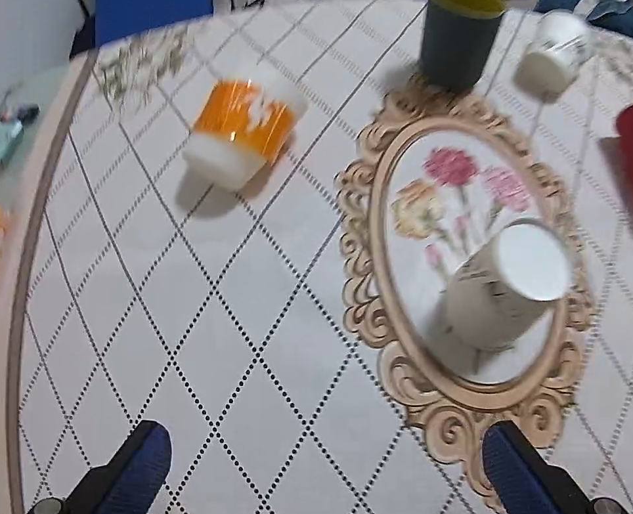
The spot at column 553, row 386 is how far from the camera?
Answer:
About 253 millimetres.
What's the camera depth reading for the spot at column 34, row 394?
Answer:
About 275 millimetres.
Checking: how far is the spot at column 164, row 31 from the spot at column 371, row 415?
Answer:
About 500 millimetres.
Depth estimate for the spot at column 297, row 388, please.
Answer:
About 268 millimetres.
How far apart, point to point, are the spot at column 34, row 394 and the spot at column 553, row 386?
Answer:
About 430 millimetres.
